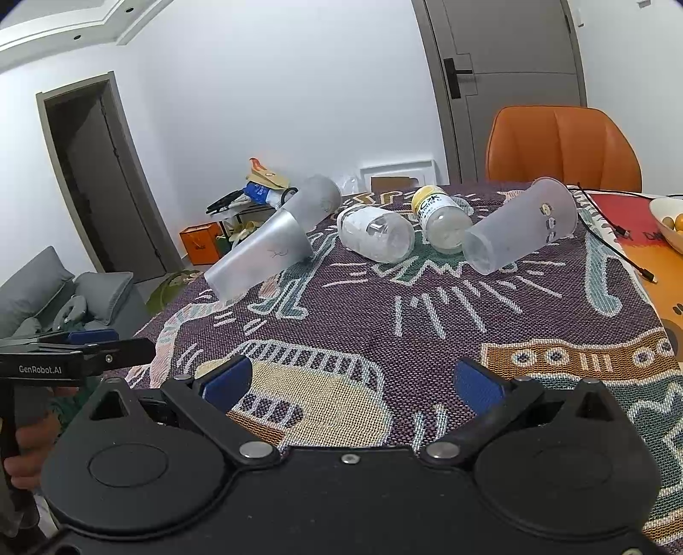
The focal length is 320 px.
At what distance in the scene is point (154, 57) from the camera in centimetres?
166.4

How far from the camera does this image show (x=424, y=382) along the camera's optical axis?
24.3 cm

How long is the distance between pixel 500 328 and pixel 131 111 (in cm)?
310.7

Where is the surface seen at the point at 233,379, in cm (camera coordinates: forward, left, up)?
(11.5, 4.5, -3.6)

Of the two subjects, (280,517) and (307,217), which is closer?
(280,517)

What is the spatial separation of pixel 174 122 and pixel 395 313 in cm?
254.4

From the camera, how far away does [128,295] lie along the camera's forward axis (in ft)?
4.531

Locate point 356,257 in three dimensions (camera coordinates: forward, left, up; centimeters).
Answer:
(45.0, -0.9, 4.1)

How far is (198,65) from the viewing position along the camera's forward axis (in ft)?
5.490

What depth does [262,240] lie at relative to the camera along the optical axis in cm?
42.1

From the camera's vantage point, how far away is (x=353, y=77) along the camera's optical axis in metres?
1.547

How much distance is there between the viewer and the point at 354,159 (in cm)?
184.4

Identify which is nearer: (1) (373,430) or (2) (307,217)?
(1) (373,430)

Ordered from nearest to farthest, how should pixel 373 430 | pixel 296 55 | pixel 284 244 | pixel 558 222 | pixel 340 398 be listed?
1. pixel 373 430
2. pixel 340 398
3. pixel 558 222
4. pixel 284 244
5. pixel 296 55

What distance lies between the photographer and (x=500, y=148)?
70.1cm

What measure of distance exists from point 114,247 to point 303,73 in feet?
7.869

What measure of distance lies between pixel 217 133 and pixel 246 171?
1.222 feet

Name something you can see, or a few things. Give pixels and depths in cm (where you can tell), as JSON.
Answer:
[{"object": "black cable", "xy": [620, 230]}, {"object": "orange chair", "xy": [564, 145], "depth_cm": 67.0}]
